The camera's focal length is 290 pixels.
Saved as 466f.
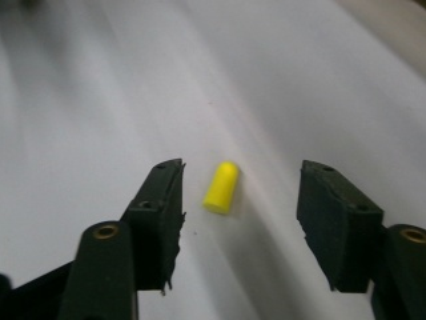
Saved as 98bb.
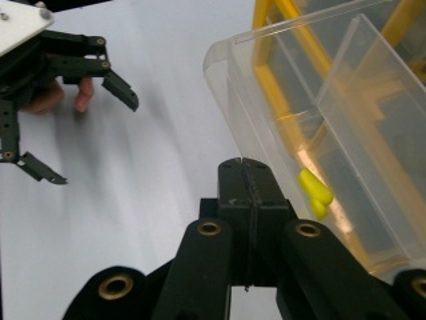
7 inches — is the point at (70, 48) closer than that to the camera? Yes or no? no
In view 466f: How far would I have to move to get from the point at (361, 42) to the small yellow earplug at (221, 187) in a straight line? 5 inches
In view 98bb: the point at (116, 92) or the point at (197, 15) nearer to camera the point at (116, 92)
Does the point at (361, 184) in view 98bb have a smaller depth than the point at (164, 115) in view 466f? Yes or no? no
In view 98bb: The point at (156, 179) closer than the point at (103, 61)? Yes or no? no
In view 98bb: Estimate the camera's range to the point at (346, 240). 10 inches
